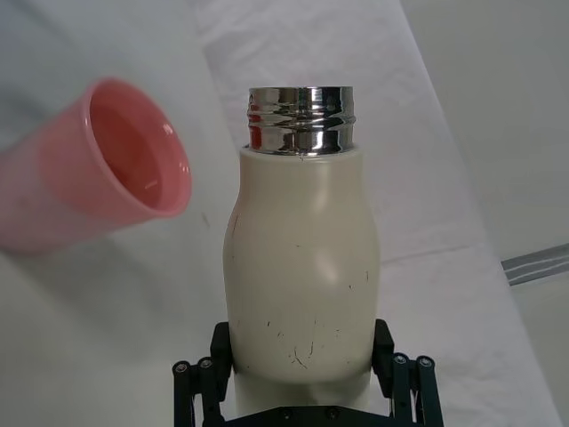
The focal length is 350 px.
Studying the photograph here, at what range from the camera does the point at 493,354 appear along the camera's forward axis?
509 mm

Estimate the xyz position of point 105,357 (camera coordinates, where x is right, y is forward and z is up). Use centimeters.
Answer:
(-10.6, 20.4, -8.1)

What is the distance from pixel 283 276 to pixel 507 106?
0.78 m

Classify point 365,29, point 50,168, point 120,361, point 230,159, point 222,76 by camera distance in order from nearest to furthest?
point 50,168 < point 120,361 < point 230,159 < point 365,29 < point 222,76

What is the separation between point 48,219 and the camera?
15.4 cm

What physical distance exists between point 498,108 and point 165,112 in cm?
67.6

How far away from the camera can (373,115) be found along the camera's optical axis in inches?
21.45

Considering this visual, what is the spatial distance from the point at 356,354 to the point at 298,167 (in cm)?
8.4

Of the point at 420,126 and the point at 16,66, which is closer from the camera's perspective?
the point at 16,66

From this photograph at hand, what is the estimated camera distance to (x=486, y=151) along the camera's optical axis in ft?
2.38

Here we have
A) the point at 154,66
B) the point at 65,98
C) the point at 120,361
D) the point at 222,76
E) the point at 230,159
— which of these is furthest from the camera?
the point at 222,76

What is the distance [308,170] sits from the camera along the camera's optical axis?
122mm

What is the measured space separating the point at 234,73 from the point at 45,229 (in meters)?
0.52

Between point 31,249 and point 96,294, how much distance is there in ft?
0.16

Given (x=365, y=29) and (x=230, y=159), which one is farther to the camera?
(x=365, y=29)

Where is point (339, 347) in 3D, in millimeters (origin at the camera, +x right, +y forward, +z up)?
(21, 143, -52)

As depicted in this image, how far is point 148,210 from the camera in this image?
0.489ft

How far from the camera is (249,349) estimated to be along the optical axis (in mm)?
147

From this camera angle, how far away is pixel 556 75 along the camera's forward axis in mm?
689

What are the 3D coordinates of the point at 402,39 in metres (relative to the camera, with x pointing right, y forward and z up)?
(0.178, 0.535, 0.277)

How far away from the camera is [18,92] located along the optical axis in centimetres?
20.9

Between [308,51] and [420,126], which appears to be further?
[308,51]

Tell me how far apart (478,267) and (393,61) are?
336 millimetres
